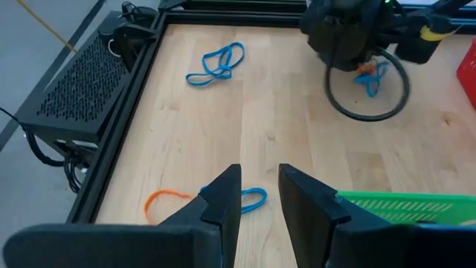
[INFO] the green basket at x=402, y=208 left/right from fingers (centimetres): 16 to the right
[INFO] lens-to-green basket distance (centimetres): 24
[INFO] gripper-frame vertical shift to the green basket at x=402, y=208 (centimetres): 10 down
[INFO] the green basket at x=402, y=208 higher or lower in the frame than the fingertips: lower
